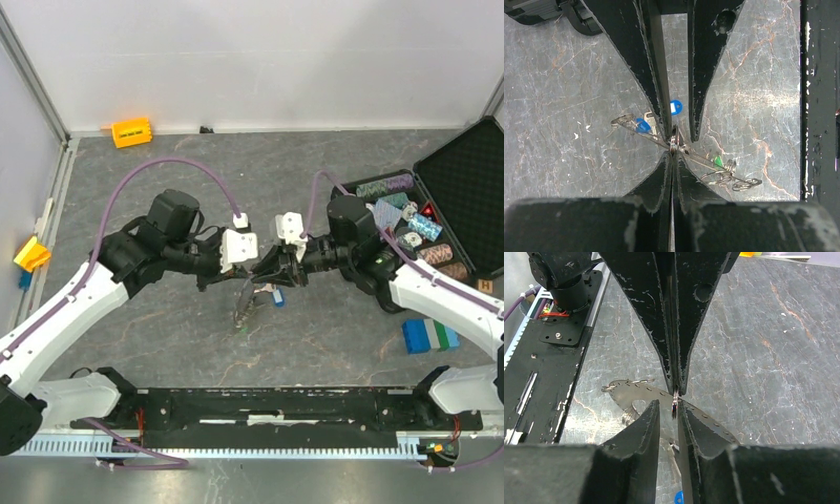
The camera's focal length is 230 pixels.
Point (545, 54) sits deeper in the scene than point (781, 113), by 0.07 metres.
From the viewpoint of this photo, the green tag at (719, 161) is 0.34 metres away.
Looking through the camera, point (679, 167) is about 0.11 metres away.
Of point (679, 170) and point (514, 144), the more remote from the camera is point (514, 144).
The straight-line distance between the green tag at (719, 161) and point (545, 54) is 0.35 metres.
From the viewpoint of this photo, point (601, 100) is 0.38 metres away.
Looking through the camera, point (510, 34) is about 0.42 metres away.
